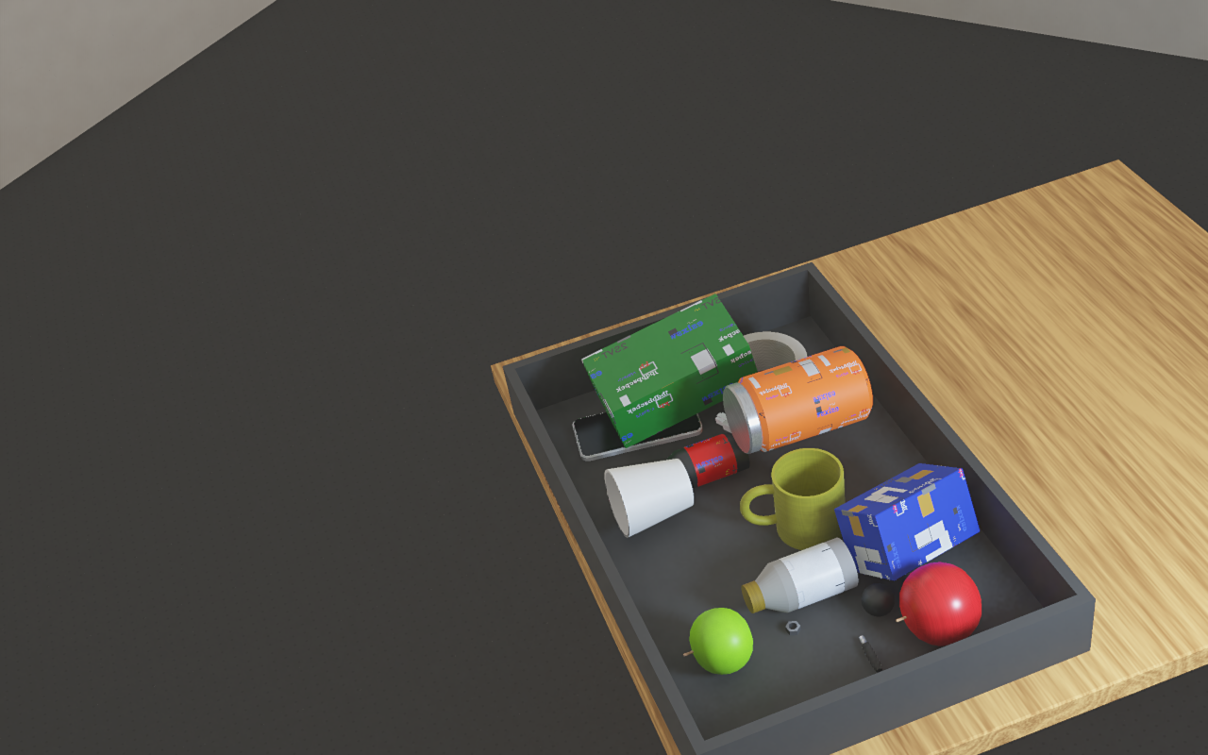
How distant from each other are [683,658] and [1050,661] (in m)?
0.352

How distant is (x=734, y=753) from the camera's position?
4.440ft

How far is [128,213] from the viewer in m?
3.716

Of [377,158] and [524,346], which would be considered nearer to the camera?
[524,346]

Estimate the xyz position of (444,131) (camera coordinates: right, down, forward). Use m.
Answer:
(-0.398, -0.615, 3.802)

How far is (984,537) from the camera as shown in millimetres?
1575

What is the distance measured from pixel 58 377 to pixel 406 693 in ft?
4.132

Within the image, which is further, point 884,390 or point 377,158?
point 377,158

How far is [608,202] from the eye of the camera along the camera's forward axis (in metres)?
3.462

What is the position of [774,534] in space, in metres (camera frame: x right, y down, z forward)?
(0.181, 0.167, 1.619)

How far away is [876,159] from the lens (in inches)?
135.46

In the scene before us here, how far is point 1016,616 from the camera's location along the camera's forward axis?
58.74 inches

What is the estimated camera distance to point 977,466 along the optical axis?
1553 mm

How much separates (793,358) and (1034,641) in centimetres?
48.6

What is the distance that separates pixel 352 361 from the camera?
314.8cm

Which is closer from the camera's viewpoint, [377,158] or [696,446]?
[696,446]

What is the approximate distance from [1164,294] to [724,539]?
643 millimetres

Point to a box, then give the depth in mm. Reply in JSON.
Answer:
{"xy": [669, 370], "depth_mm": 1691}
